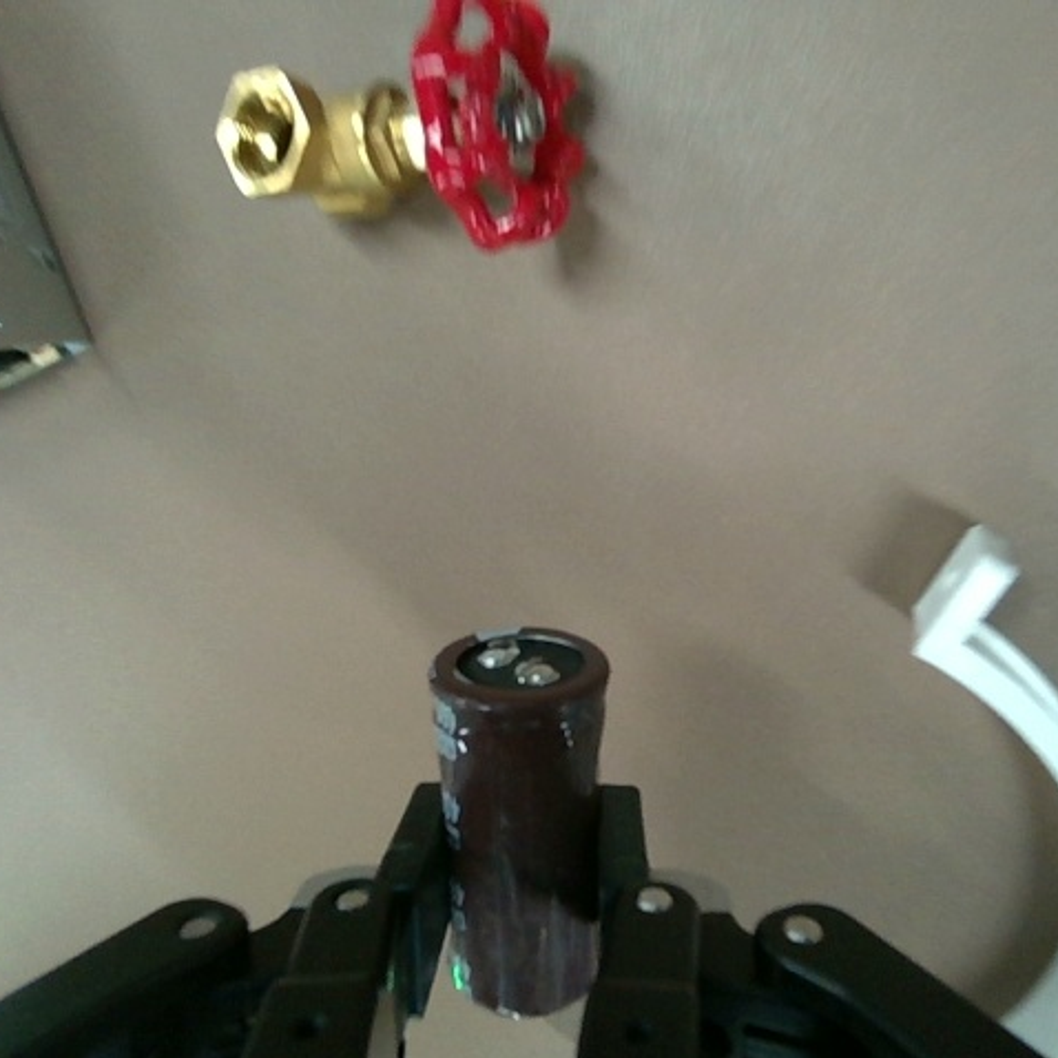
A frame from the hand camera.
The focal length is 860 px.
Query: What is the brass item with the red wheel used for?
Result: Controlling fluid flow in a pipe
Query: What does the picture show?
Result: A black gripper is holding a dark brown capacitor above a beige-brown surface with a red-handled brass valve and a partly visible white curved object.
Query: Ignore everything else; how wide is the dark brown capacitor located at [519, 822]? Tell me briefly.
Result: About 2.4 centimeters across.
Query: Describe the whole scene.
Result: A black gripper holds a dark brown cylindrical capacitor with two metal terminals on its end. Beyond it, a brass valve with a red handwheel rests on a plain beige-brown surface. A curved white object is partly visible at the right, and a grey object with a straight edge is at the left.
